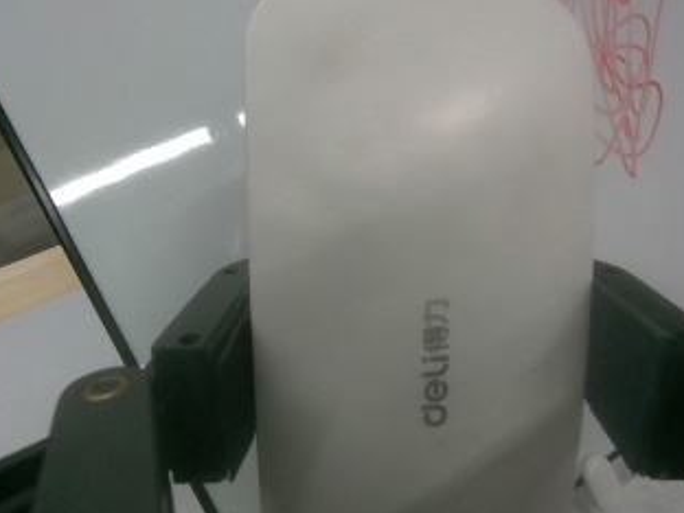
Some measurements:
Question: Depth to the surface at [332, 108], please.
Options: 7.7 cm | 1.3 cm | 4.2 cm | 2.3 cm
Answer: 7.7 cm

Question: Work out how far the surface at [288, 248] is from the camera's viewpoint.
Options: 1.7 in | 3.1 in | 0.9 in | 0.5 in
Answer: 3.1 in

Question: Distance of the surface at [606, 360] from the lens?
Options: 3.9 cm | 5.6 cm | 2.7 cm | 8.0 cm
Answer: 8.0 cm

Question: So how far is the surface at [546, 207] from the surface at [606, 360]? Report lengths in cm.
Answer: 2.9 cm

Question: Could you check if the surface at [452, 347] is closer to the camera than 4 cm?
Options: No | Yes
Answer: No

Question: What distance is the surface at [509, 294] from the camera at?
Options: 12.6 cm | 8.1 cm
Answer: 8.1 cm

